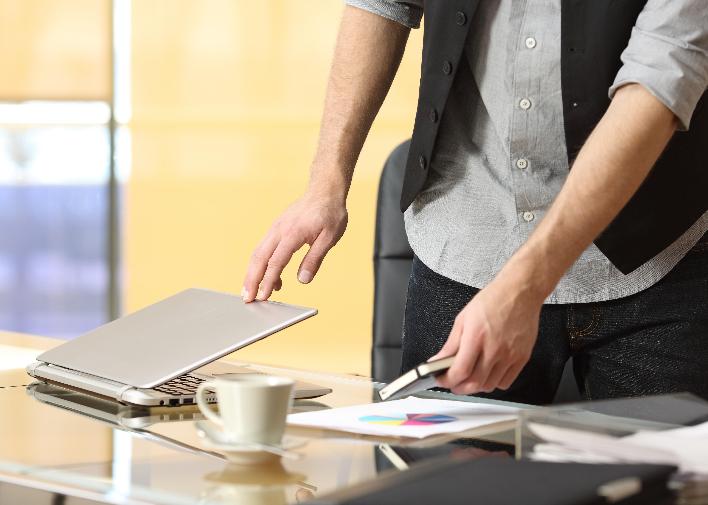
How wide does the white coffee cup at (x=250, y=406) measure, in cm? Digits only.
9.3
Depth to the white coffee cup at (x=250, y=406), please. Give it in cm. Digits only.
113.5
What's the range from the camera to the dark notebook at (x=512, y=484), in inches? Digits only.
37.6
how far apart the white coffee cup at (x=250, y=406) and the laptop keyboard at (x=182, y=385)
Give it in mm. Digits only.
355
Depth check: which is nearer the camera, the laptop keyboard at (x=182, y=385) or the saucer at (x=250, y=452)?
saucer
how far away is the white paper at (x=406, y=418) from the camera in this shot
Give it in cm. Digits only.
134.3
